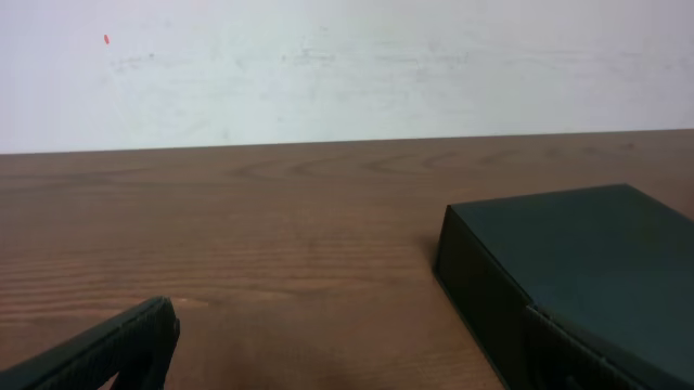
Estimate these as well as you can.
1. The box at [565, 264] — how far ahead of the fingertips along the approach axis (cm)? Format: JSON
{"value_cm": 12.8}
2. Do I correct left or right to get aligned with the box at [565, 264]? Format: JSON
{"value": "right"}
